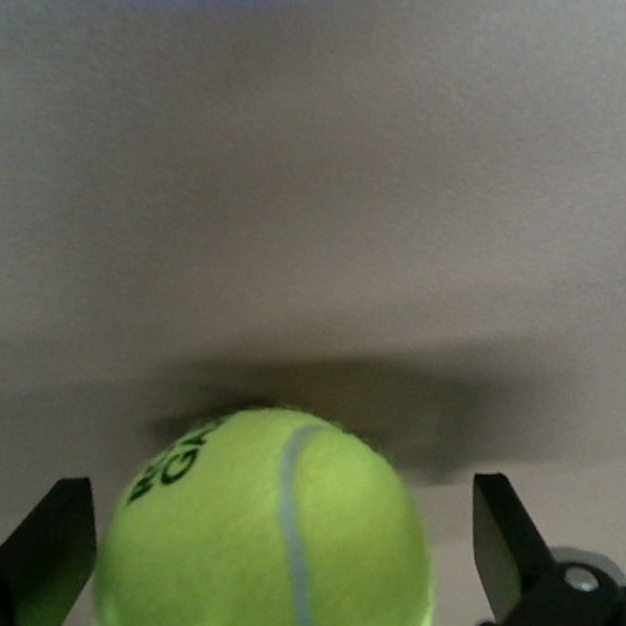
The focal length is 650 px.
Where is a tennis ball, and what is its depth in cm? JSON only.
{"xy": [265, 535], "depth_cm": 11.2}
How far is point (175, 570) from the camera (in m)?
0.112
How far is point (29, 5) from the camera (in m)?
0.110
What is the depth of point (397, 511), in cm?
12.6
